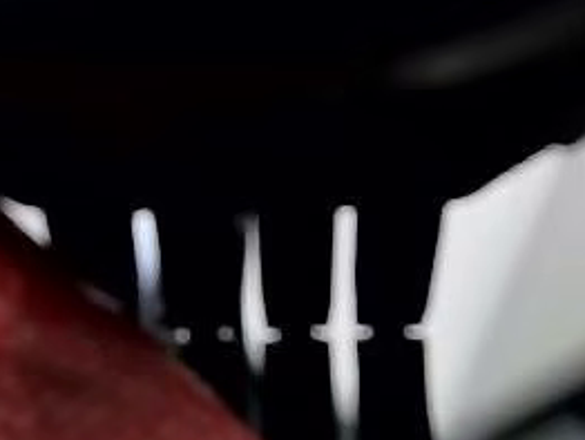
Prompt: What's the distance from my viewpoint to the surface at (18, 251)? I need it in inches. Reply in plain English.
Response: The camera is 3.1 inches from the surface at (18, 251).

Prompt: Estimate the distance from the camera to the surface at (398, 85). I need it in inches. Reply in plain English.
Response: Somewhere near 2.4 inches.

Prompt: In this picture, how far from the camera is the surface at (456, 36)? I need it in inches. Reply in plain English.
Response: I'd estimate 2.3 inches.

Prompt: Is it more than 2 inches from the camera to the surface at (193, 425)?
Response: Yes.

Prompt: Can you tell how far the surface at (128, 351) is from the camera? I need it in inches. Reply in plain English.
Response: I'd estimate 3.2 inches.

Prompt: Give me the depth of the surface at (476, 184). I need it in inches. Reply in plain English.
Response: I'd estimate 3.0 inches.

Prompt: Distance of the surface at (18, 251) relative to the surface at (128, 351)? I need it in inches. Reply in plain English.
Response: roughly 0.7 inches

